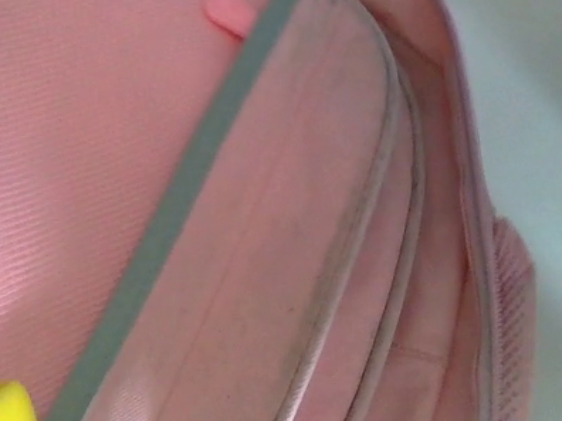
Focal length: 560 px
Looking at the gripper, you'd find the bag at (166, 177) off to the left in this shot.
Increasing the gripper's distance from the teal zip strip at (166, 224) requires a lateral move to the right.
